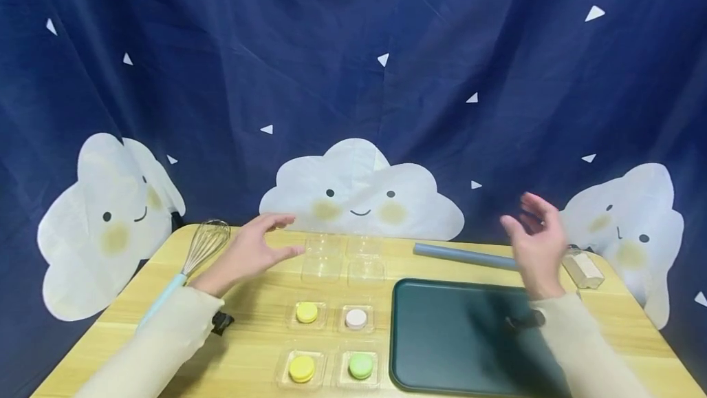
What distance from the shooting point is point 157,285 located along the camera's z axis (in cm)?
63.3

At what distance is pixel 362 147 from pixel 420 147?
11.5cm

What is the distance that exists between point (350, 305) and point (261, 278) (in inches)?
7.33

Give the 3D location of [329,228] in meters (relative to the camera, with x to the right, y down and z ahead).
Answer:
(-0.055, 0.076, 0.751)

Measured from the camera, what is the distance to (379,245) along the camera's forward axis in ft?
2.366

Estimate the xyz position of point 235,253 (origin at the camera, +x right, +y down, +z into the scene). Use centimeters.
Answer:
(-16.4, 8.5, 47.1)

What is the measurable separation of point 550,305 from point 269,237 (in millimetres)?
573

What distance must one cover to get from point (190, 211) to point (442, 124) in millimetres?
600

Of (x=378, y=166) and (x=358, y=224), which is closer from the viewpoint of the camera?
(x=378, y=166)

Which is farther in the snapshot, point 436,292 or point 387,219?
point 387,219

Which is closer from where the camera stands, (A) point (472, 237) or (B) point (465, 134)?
(B) point (465, 134)

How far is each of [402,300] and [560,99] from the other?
491 millimetres

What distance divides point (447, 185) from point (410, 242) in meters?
0.170

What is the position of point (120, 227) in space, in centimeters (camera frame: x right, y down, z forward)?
(-41.8, 5.8, 62.9)

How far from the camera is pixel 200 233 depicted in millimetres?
712

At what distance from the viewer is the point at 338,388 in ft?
1.589

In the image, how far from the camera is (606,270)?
2.138 feet

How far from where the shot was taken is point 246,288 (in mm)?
625

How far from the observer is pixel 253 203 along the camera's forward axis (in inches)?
29.39

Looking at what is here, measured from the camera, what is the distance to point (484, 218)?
27.99 inches

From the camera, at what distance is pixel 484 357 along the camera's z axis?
0.511 meters
